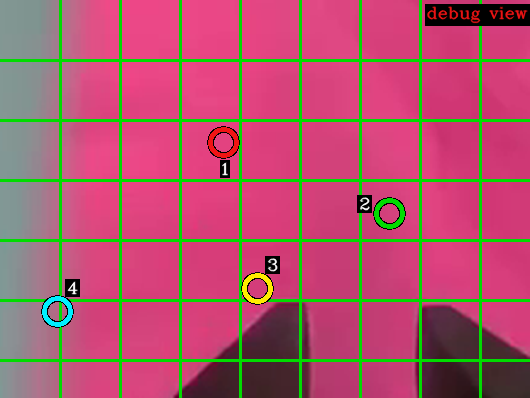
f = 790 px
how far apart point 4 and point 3 0.065 m
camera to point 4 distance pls 0.257 m
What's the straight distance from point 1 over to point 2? 0.064 m
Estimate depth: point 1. 0.279 m
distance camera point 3 0.253 m
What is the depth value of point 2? 0.259 m
